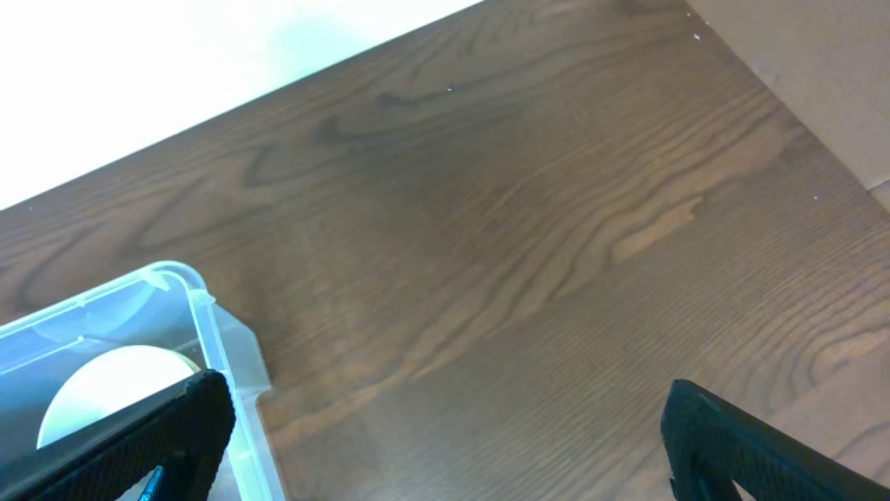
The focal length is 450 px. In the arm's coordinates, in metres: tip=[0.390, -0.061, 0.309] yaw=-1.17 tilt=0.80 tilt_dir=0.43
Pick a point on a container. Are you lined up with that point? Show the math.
Container: at (153, 308)
Going straight down, the gripper lands at: (451, 421)
Error right in the picture ≈ -0.215 m
Error up in the picture ≈ 0.074 m
Picture right, in the arm's axes = (cos(yaw), sin(yaw)) = (cos(-1.17), sin(-1.17)) = (0.390, -0.921)
Picture up, in the arm's axes = (-sin(yaw), cos(yaw)) = (0.921, 0.390)
Move = error right × picture right + error up × picture up = -0.215 × (0.390, -0.921) + 0.074 × (0.921, 0.390) = (-0.016, 0.227) m
Target = tip + move = (0.390, -0.061) + (-0.016, 0.227) = (0.374, 0.166) m
Distance to move = √((-0.016)² + 0.227²) = 0.228 m
Lined up (within 0.02 m)? 0.228 ≥ 0.02, so no
